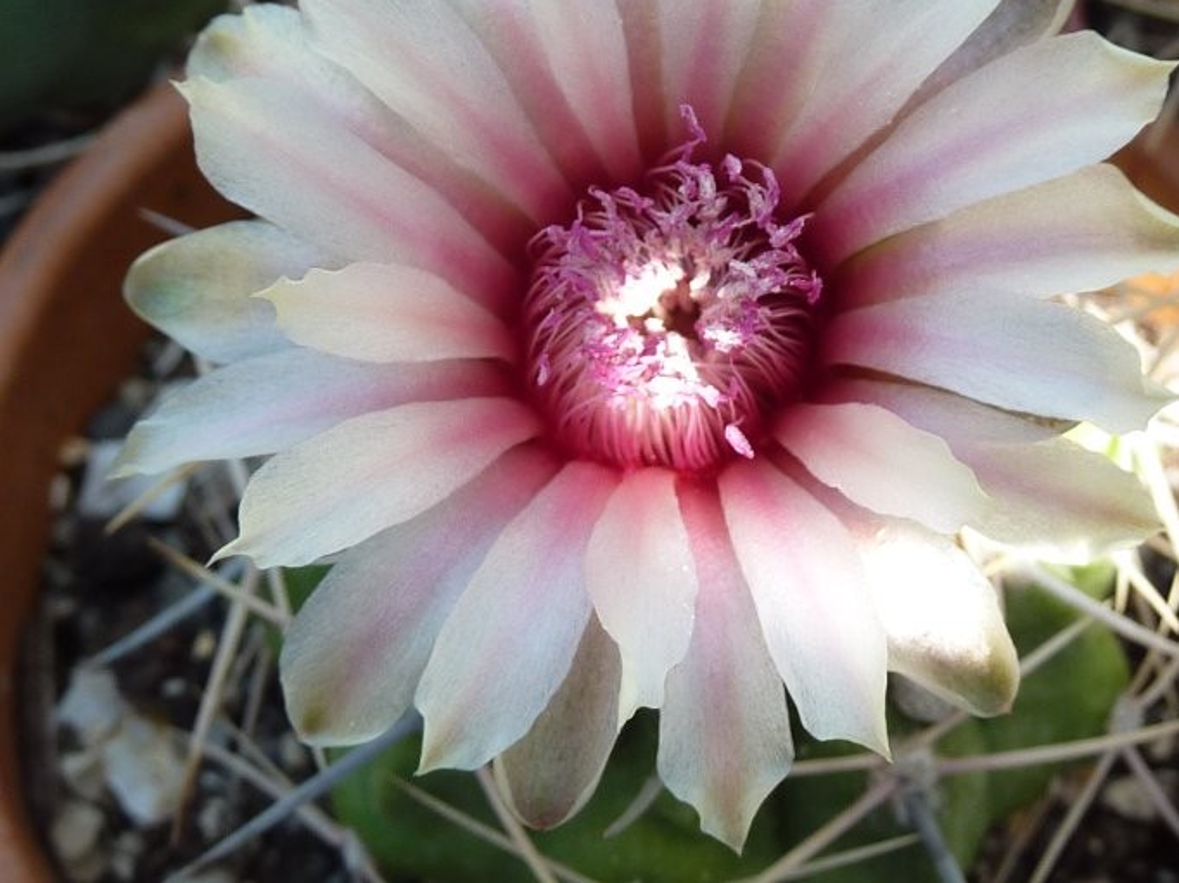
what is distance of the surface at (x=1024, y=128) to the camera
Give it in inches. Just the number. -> 5.1
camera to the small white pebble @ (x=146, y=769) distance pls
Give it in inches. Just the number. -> 7.1
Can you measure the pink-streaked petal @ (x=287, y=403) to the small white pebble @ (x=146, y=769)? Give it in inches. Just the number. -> 2.4
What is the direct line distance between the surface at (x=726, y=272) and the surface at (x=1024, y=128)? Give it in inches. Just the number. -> 0.9
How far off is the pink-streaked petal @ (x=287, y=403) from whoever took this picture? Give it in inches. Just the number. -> 5.1
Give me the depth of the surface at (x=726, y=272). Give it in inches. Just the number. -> 5.7
